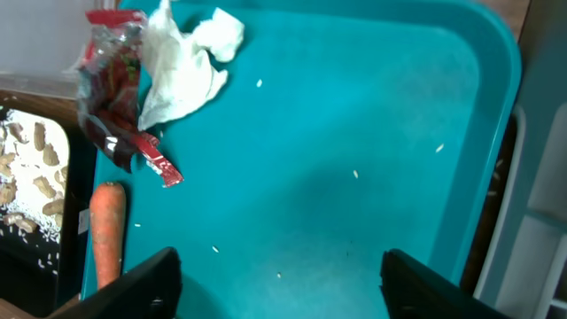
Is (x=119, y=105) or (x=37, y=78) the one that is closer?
(x=119, y=105)

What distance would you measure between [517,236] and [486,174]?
0.043 m

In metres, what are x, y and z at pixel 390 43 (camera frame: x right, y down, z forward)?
(0.073, -0.077, 0.192)

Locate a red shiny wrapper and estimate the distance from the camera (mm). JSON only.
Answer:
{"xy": [116, 97], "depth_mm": 214}

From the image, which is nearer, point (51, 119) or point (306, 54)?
point (306, 54)

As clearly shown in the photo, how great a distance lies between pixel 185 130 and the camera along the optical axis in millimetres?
244

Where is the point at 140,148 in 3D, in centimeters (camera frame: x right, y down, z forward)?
(-11.5, -0.8, 23.4)

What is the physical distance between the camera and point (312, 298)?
22.0cm

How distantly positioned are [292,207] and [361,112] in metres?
0.086

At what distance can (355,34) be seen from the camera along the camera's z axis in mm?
198

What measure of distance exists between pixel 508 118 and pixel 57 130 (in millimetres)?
375

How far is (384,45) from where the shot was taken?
19.3cm

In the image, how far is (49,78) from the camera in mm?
282

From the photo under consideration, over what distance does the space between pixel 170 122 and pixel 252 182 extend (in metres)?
0.091

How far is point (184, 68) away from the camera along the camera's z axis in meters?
0.207

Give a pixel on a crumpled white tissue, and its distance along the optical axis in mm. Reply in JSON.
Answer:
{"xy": [185, 61], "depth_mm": 205}

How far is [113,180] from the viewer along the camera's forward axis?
0.882ft

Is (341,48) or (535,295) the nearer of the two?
(535,295)

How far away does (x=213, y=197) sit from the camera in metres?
0.240
